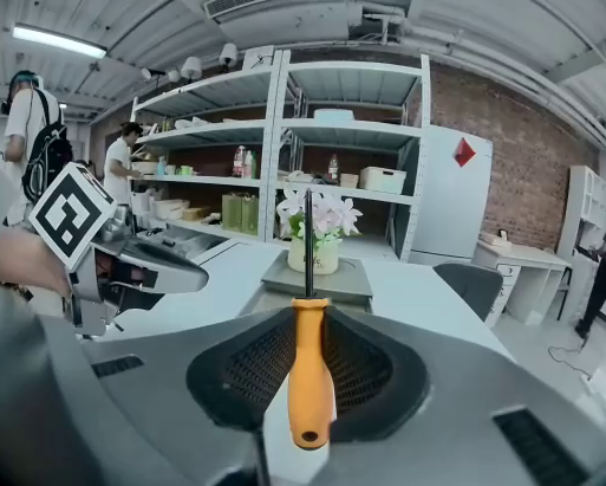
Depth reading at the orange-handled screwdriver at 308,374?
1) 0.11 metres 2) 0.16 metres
1
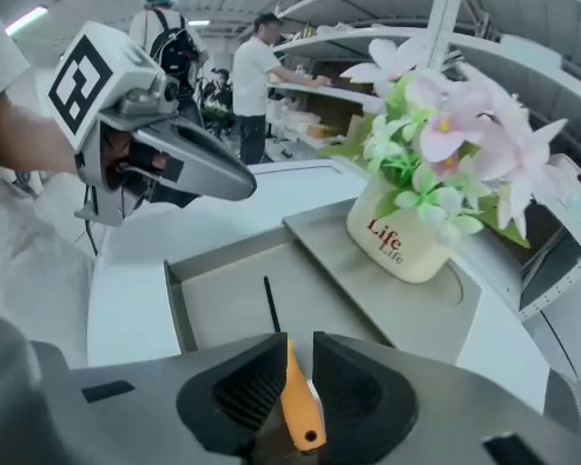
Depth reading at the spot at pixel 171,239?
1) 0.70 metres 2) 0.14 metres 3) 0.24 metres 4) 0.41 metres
3
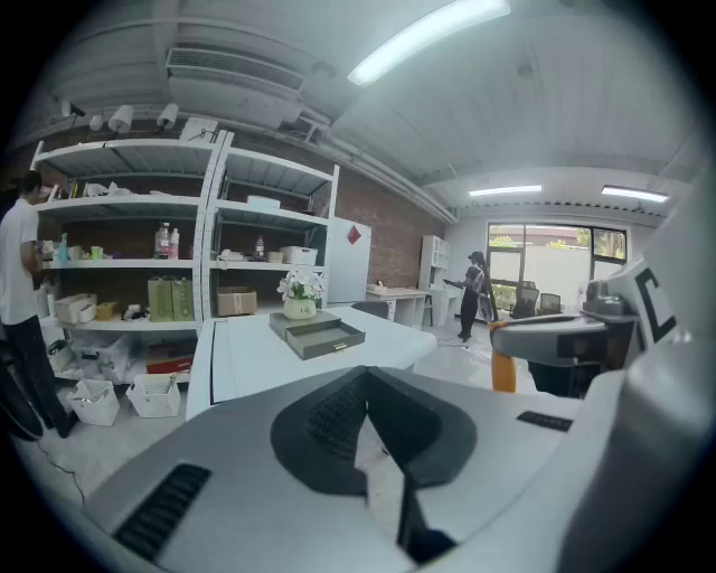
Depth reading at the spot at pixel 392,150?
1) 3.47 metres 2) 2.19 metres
2
